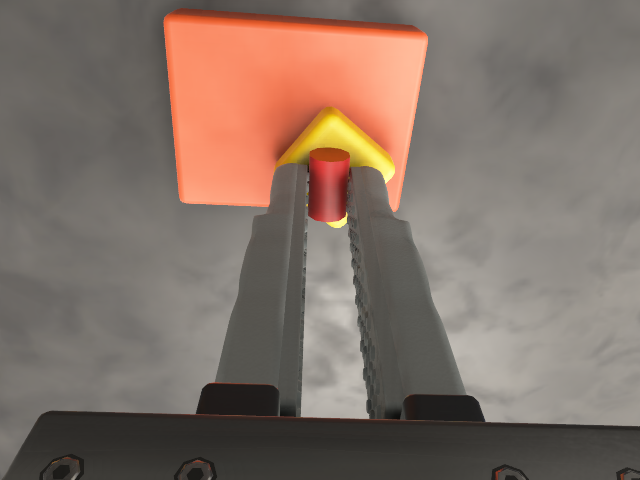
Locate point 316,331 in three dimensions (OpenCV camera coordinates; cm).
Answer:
(-0.2, 5.0, 25.8)

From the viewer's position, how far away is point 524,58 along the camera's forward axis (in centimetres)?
18.8

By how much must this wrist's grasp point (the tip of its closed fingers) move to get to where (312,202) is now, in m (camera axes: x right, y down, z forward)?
(-0.005, 0.006, -0.004)

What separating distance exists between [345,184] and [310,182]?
0.01 meters

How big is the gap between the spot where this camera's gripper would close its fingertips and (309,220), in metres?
0.06

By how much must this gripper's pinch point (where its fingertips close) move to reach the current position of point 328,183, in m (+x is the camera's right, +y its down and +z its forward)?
(0.000, 0.000, -0.010)

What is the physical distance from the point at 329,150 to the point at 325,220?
0.94 inches

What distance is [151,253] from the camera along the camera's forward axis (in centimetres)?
22.8

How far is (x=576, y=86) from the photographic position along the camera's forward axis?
0.640 feet

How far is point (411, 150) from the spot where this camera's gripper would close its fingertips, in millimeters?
58

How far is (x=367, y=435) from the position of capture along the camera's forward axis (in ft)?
0.20

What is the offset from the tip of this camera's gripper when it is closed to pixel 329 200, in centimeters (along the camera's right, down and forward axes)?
(0.0, 0.5, -0.7)

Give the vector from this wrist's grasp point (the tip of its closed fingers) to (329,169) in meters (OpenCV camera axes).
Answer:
(0.000, -0.004, -0.013)

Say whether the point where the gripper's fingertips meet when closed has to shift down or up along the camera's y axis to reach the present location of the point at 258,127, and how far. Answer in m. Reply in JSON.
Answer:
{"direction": "up", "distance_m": 0.023}

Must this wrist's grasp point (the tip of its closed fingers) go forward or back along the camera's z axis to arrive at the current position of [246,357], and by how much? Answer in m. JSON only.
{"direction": "back", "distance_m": 0.083}

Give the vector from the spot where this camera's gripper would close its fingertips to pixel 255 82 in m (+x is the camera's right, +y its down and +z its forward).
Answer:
(-0.025, -0.037, 0.000)

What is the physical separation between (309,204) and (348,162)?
0.02 metres

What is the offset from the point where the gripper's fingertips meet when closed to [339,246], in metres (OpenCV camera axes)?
(0.007, 0.022, 0.063)

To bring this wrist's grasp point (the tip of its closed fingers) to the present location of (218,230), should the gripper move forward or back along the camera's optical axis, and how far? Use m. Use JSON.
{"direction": "forward", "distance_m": 0.056}

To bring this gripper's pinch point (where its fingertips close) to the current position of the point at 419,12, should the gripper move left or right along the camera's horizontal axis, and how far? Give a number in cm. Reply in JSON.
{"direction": "right", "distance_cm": 3.4}
